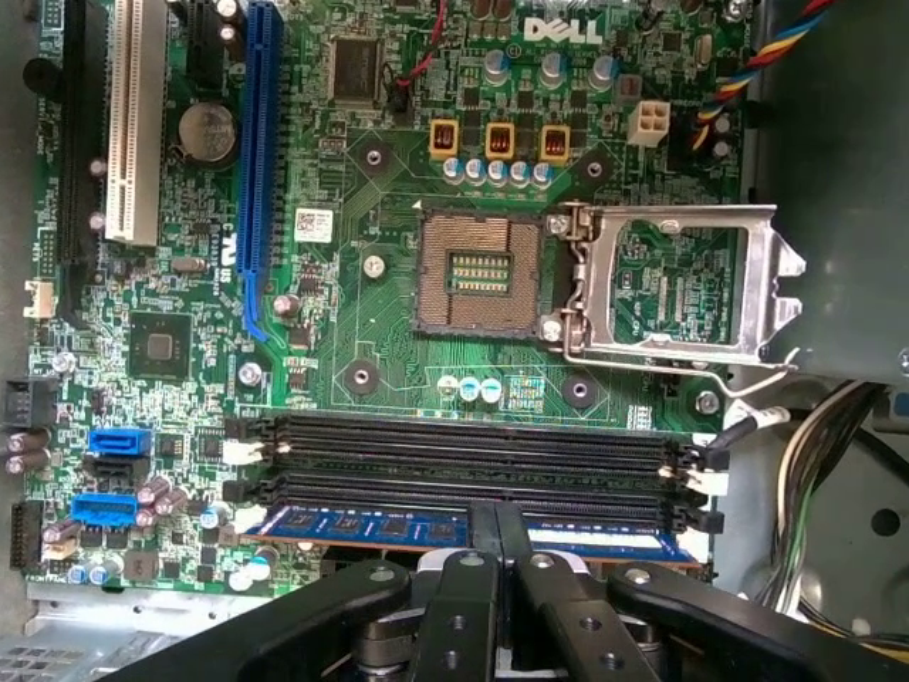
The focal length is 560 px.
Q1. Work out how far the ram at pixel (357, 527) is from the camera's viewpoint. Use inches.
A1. 7.1 inches.

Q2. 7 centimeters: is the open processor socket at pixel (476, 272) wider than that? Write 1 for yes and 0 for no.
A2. 0

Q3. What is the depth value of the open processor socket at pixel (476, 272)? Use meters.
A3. 0.192 meters.

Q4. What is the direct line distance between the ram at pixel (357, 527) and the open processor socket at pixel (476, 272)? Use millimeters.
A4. 93 millimeters.

